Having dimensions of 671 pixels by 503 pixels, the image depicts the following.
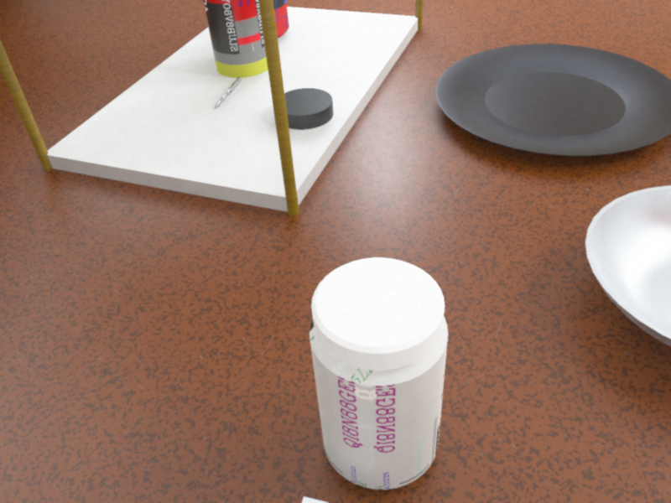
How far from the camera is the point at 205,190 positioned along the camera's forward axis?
1.747ft

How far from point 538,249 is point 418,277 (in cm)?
21.2

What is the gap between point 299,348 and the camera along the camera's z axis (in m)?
0.40

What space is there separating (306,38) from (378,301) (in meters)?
0.56

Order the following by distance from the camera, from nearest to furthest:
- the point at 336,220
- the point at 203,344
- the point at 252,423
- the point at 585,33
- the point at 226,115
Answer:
the point at 252,423, the point at 203,344, the point at 336,220, the point at 226,115, the point at 585,33

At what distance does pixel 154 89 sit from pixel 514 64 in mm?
392

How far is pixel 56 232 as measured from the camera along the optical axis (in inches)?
20.13

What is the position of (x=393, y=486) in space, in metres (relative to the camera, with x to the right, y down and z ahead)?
(0.030, 0.121, 0.318)

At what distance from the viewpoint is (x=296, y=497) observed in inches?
12.80

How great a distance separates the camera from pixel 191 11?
2.912ft

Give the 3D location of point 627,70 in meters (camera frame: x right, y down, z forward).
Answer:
(0.303, -0.189, 0.643)

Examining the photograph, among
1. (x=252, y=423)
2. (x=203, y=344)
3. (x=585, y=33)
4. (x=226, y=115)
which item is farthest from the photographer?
(x=585, y=33)

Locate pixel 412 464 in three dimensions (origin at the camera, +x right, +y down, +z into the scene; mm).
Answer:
(38, 106, 310)

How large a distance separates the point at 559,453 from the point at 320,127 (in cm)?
36.3

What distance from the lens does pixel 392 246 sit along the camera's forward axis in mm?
472

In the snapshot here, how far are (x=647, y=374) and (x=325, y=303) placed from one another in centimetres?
22.1

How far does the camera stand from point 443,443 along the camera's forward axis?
1.129 feet

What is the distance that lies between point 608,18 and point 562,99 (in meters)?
0.24

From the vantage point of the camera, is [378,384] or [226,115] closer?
[378,384]

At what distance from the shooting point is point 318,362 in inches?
10.91

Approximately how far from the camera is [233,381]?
0.39m

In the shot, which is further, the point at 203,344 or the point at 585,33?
the point at 585,33

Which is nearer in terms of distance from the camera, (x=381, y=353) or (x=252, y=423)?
(x=381, y=353)
